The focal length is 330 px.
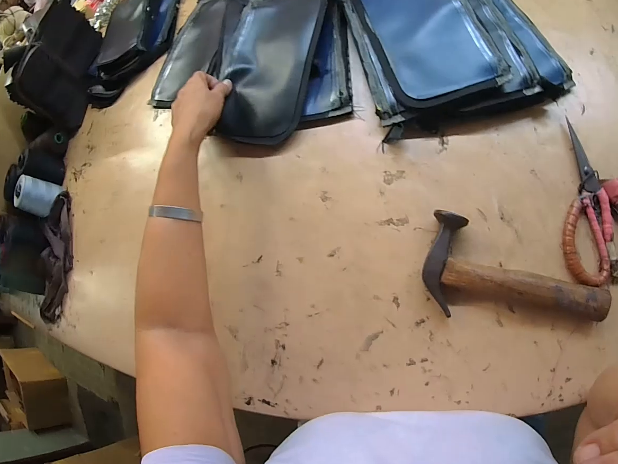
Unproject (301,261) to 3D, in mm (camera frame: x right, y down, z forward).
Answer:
(-8, 30, 336)

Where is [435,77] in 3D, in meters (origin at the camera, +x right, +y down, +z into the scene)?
(0.124, -0.157, 0.285)

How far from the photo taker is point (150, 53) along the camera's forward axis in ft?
1.557

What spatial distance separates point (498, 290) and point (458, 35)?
10.50 inches

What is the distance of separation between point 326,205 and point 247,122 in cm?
14.2

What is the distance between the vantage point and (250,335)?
1.112 ft

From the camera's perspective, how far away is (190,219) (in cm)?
29.2

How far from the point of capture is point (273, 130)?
358 mm

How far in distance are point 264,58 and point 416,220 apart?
0.271m

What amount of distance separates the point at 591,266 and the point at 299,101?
0.364 m

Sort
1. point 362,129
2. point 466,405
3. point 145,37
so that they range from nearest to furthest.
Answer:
point 466,405 → point 362,129 → point 145,37

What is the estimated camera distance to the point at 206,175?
38.6 cm

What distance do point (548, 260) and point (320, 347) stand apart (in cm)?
24.5

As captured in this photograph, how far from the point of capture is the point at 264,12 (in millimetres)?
373

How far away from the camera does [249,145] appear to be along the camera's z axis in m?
0.372

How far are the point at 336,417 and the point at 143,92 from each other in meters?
0.545

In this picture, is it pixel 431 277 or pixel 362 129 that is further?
pixel 362 129

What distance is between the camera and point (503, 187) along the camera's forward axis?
278 millimetres

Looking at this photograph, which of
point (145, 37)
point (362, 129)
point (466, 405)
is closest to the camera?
point (466, 405)

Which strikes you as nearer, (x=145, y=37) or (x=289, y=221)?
(x=289, y=221)

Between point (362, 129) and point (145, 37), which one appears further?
point (145, 37)

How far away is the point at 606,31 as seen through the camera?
0.239m

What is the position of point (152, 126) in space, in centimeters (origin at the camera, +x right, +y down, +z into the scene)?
(-24.7, -15.3, 44.0)
